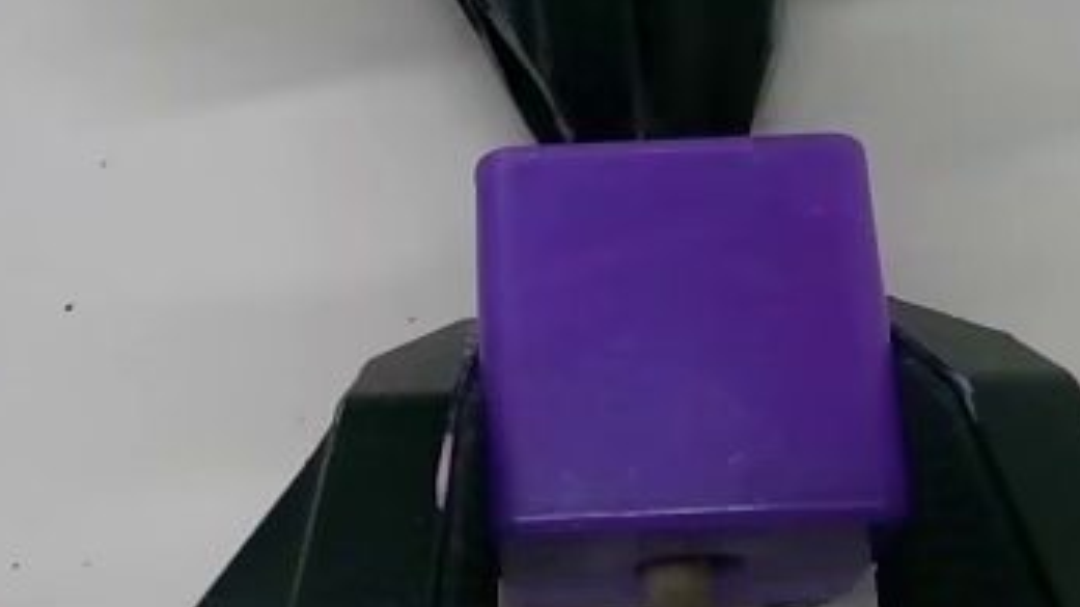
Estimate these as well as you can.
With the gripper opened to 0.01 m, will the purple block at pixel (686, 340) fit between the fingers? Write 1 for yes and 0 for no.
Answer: 0
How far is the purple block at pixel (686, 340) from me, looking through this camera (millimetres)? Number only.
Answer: 81
